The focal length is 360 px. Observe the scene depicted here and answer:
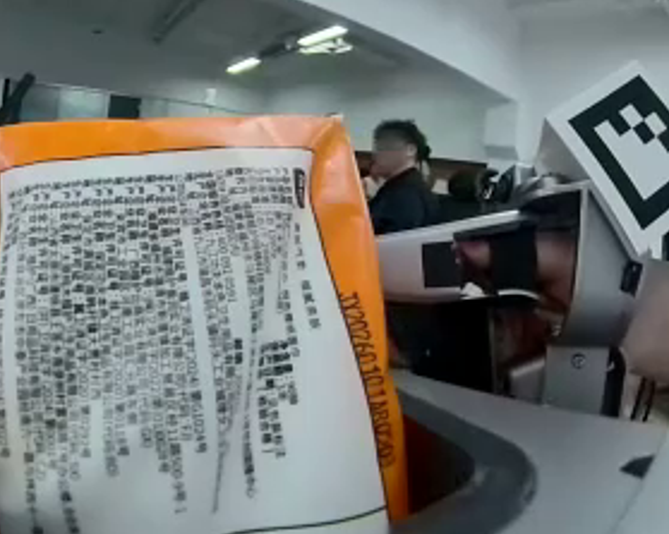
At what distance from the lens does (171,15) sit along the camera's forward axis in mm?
4686

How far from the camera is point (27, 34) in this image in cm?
387.6

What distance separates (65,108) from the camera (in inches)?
224.90

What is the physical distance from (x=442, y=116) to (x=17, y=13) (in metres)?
7.266

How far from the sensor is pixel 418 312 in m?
0.199

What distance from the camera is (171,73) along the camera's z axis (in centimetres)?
610.2

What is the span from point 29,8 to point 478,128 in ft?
24.164

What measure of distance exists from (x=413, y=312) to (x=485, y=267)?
48 millimetres

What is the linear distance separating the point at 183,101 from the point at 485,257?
7756mm

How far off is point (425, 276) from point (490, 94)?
4.461m

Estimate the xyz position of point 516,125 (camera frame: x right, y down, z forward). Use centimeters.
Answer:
(215.5, -149.0, 407.8)

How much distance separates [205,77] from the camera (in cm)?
655.3

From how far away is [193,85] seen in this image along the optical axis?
6441 mm

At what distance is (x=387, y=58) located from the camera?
5220 mm

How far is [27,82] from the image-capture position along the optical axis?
0.887 meters

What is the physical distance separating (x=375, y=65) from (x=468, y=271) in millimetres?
6167

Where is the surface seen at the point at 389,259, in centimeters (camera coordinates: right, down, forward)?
(2.5, -0.3, 17.6)

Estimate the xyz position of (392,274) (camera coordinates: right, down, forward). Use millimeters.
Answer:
(26, 3, 175)
